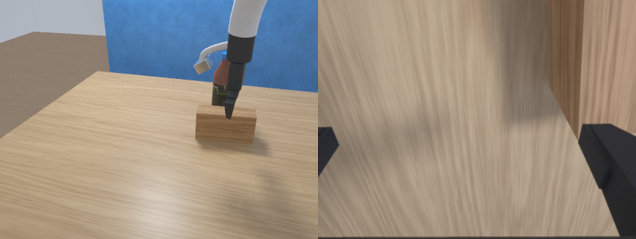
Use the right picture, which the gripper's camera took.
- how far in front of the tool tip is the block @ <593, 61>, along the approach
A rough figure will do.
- Roughly 6 cm.
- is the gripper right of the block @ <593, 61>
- No.
